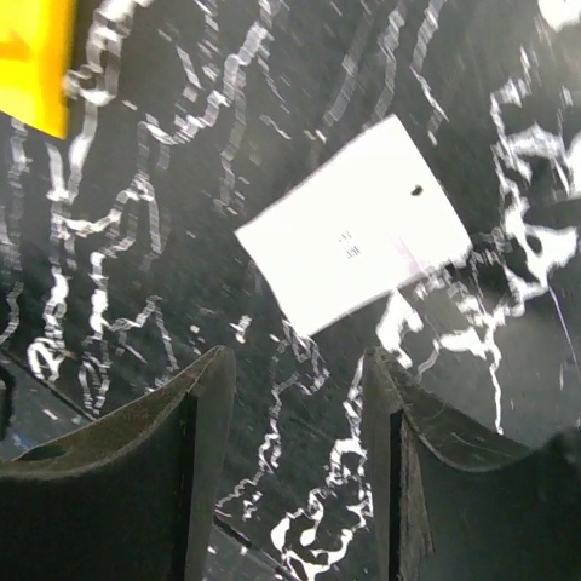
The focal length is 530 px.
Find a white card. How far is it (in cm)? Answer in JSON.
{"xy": [362, 230], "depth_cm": 22.7}
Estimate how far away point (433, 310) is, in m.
0.224
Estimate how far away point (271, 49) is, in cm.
22.1
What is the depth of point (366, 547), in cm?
28.1
